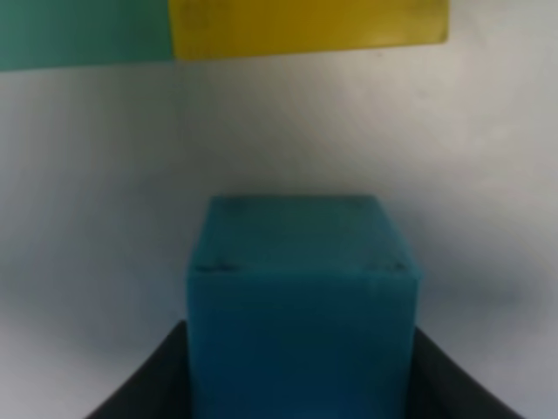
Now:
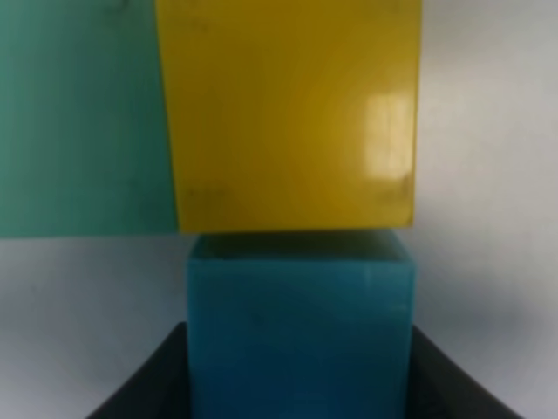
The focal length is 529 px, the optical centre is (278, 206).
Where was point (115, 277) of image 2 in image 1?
[114, 159]
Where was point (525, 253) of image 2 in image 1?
[556, 116]
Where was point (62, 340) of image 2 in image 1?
[63, 230]
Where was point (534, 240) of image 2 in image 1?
out of view
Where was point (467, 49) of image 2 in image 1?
out of view
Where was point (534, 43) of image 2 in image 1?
out of view
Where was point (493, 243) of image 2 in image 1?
[522, 107]
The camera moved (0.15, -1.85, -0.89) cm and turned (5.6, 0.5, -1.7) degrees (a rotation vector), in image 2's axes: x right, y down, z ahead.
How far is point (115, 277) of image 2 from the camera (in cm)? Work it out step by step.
Match in image 1: (114, 159)
Lens distortion: small
Without the rotation = (114, 159) rotated by (-5.6, -0.5, 1.7) degrees = (110, 206)
Shift in y = 206 - 277 = -71 px
Pixels from centre = 206 - 206 = 0 px
Depth = (focal length * move down - pixels from centre * move ahead) / shift = (529 * (-1.85) - 0 * (-0.89)) / (-71) = (-978.65 - 0) / (-71) = -978.65 / (-71) = 13.8 cm
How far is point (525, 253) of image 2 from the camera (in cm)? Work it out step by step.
Match in image 1: (556, 116)
Lens distortion: small
Without the rotation = (556, 116) rotated by (-5.6, -0.5, 1.7) degrees = (549, 177)
Shift in y = 177 - 253 = -76 px
Pixels from centre = 177 - 206 = -29 px
Depth = (focal length * move down - pixels from centre * move ahead) / shift = (529 * (-1.85) - (-29) * (-0.89)) / (-76) = (-978.65 - 25.81) / (-76) = -1004.46 / (-76) = 13.2 cm
